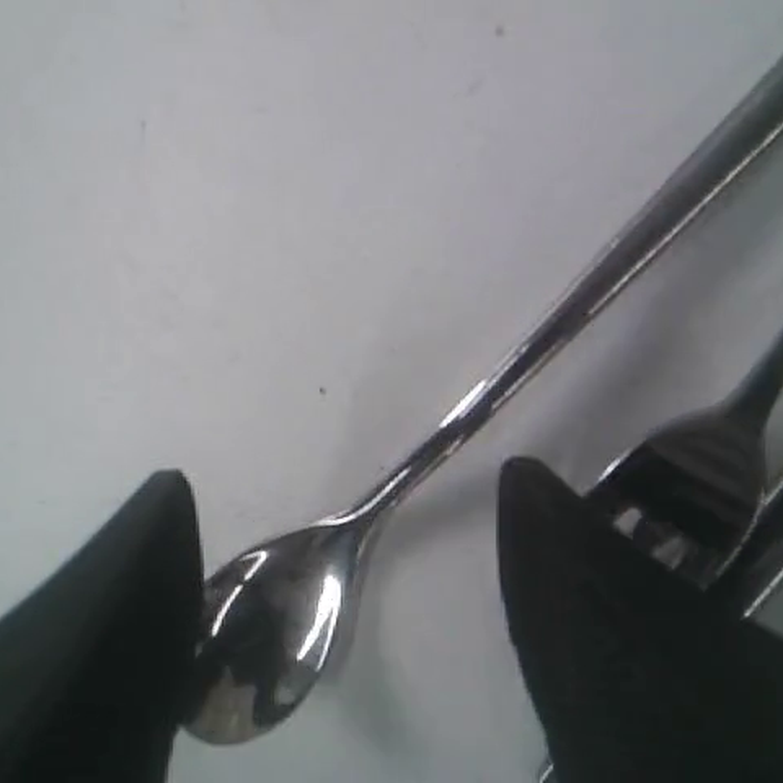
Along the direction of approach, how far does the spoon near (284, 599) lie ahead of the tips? 2.3 cm
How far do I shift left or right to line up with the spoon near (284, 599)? Left: 0.8 cm
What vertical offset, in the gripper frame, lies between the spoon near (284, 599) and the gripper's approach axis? Down: 2.2 cm
